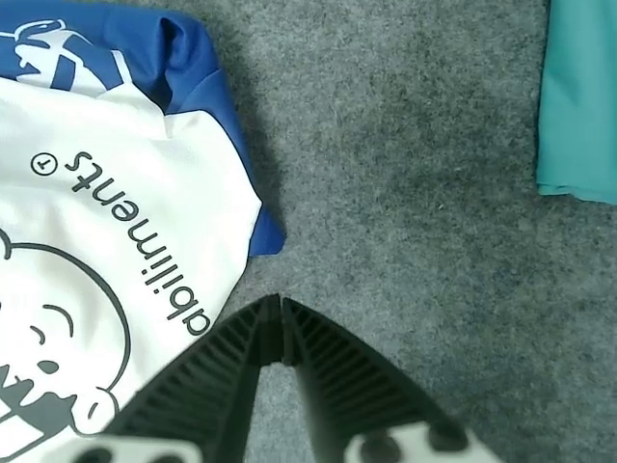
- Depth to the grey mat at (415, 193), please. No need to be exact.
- Depth: 10 inches.
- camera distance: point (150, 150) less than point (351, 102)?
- yes
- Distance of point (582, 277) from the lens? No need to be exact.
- That's 10 inches.
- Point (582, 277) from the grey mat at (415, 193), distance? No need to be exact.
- approx 4 inches
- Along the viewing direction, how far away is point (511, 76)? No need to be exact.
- That's 10 inches.
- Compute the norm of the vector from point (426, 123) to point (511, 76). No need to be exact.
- Close to 2 inches.
